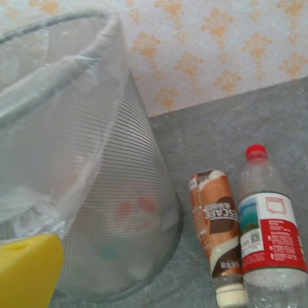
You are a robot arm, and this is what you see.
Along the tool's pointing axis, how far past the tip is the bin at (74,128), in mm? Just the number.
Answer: 82
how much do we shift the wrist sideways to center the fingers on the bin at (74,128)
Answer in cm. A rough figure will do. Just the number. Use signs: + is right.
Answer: -7
